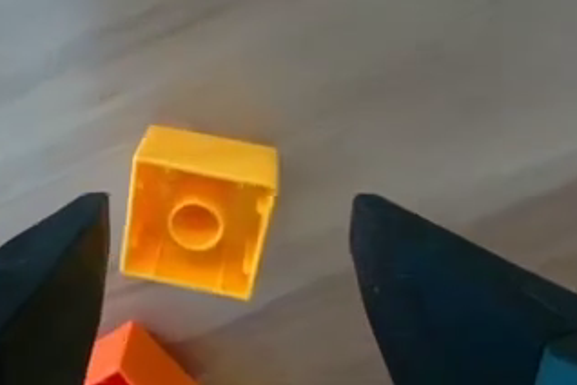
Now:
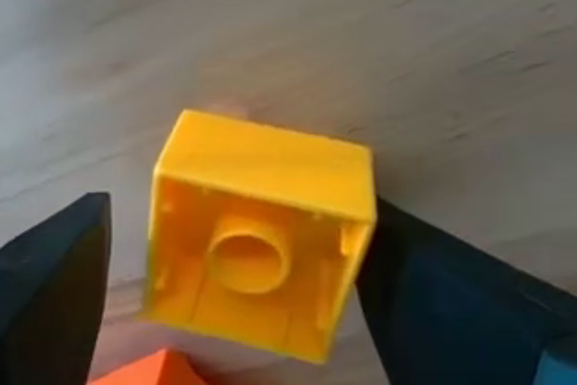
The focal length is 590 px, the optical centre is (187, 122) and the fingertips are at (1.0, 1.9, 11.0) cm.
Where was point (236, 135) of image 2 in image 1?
[186, 139]
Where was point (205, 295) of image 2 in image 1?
[166, 251]
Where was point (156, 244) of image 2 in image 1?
[133, 213]
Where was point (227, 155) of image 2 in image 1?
[181, 150]
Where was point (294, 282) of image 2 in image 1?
[227, 238]
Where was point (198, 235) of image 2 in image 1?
[162, 206]
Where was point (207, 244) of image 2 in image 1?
[168, 213]
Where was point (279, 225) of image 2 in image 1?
[216, 195]
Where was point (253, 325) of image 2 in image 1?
[199, 273]
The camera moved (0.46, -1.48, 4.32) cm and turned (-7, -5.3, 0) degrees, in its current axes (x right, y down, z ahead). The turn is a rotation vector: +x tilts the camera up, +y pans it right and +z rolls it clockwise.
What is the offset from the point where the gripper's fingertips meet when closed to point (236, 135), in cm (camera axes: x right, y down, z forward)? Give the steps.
In image 1: (186, 139)
Lens distortion: small
Corrected for the turn = (186, 139) rotated by (7, 5.3, 0) degrees = (241, 67)
Disparity in y = 67 - 135 = -68 px
Pixels from centre = 67 - 122 = -55 px
Depth = (focal length * move down - pixels from centre * move ahead) / disparity = (590 * (-1.48) - (-55) * 4.32) / (-68) = (-873.2 - (-237.6)) / (-68) = -635.6 / (-68) = 9.3 cm
Right of the camera = (x - centre x) * depth / focal length = (236 - 187) * 9.3 / 590 = 0.8 cm
Down from the camera = (y - centre y) * depth / focal length = (135 - 122) * 9.3 / 590 = 0.2 cm
Offset = (right, down, depth) - fingertips = (0.8, 0.2, 9.3) - (1.0, 1.9, 11.0) = (-0.2, -1.7, -1.7) cm
Between the fingers? no
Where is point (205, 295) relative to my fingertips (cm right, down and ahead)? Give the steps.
In image 1: (166, 251)
Lens distortion: small
Corrected for the turn = (166, 251) rotated by (7, 5.3, 0) degrees = (221, 177)
Disparity in y = 177 - 295 = -118 px
Pixels from centre = 177 - 122 = 55 px
Depth = (focal length * move down - pixels from centre * move ahead) / disparity = (590 * (-1.48) - 55 * 4.32) / (-118) = (-873.2 - 237.6) / (-118) = -1110.8 / (-118) = 9.4 cm
Right of the camera = (x - centre x) * depth / focal length = (205 - 187) * 9.4 / 590 = 0.3 cm
Down from the camera = (y - centre y) * depth / focal length = (295 - 122) * 9.4 / 590 = 2.8 cm
Offset = (right, down, depth) - fingertips = (0.3, 2.8, 9.4) - (1.0, 1.9, 11.0) = (-0.7, 0.9, -1.6) cm
Between the fingers? yes
